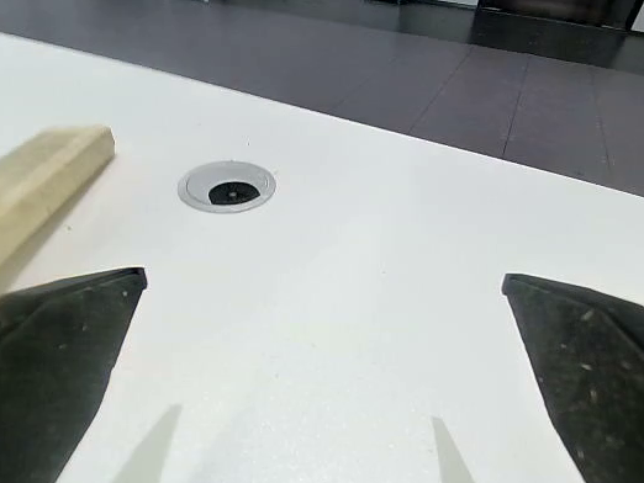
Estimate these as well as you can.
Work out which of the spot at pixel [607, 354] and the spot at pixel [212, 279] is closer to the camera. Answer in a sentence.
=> The spot at pixel [607, 354] is nearer.
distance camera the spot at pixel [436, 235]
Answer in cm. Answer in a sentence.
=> I'd estimate 21.2 centimeters.
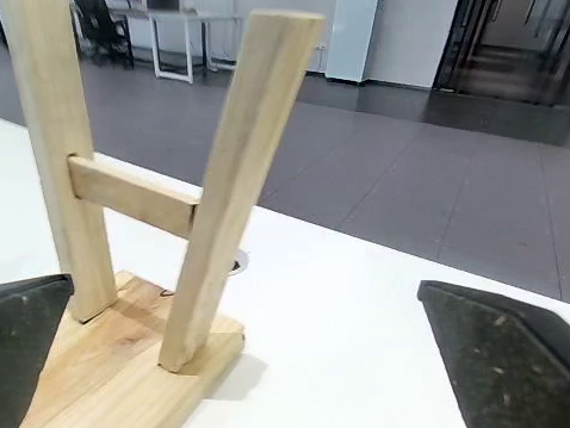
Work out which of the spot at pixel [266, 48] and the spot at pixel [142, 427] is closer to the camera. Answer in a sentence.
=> The spot at pixel [266, 48] is nearer.
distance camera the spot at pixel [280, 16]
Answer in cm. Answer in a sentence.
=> I'd estimate 15.0 centimeters.
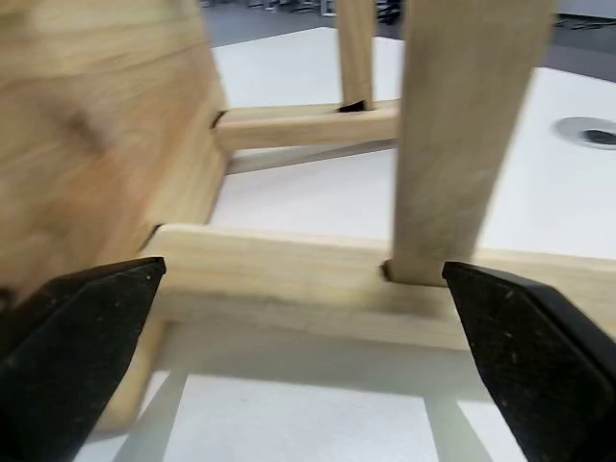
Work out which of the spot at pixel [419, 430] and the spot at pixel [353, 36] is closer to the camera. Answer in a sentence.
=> The spot at pixel [419, 430] is nearer.
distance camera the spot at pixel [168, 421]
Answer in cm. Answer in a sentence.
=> I'd estimate 11.3 centimeters.
